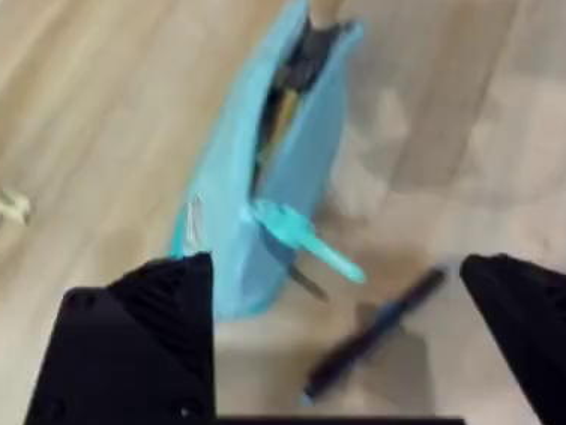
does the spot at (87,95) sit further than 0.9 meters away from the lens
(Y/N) N
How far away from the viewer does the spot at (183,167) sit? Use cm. ~41.8 centimeters
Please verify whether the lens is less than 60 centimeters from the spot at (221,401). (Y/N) Y
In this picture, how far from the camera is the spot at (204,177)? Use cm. ~35.0 centimeters
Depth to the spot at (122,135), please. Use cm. ~42.4 centimeters
